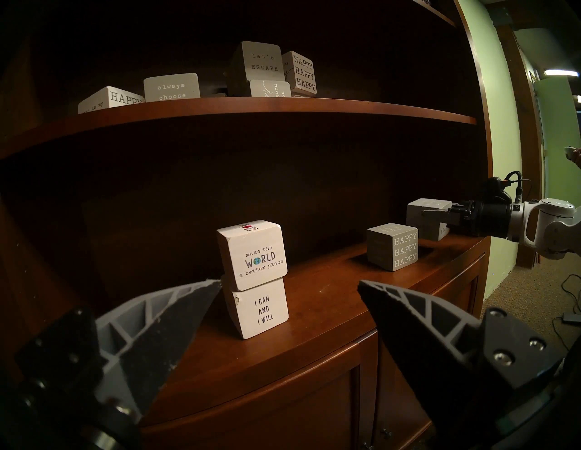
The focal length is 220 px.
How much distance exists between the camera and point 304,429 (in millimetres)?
308

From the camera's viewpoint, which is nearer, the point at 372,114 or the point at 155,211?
the point at 372,114

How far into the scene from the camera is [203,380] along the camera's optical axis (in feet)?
0.77

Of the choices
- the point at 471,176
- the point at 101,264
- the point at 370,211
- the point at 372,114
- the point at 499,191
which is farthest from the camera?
the point at 370,211

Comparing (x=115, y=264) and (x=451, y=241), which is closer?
(x=115, y=264)

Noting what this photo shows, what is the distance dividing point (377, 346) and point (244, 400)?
22.1 centimetres

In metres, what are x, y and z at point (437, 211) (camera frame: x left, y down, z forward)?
(-0.299, -0.026, 0.420)

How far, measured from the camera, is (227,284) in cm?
30.6

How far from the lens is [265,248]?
11.73 inches

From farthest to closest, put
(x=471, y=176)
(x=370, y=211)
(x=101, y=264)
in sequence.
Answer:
(x=370, y=211), (x=471, y=176), (x=101, y=264)

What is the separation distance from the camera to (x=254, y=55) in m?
0.35

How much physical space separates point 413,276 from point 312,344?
0.786 feet

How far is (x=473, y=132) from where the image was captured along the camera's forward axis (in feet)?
1.46

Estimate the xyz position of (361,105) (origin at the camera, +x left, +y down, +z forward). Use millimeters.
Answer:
(-99, -162, 289)

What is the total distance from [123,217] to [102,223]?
0.142 ft

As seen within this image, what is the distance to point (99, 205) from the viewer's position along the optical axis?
15.36 inches

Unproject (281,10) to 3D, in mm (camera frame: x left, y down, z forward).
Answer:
(14, -427, 373)

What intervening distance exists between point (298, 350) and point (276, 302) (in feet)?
0.24

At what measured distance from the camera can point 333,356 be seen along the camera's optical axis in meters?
0.30

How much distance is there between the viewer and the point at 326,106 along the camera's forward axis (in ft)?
0.87

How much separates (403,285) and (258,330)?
0.843ft

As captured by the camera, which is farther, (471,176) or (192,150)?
(471,176)

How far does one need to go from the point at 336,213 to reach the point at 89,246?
1.975 feet
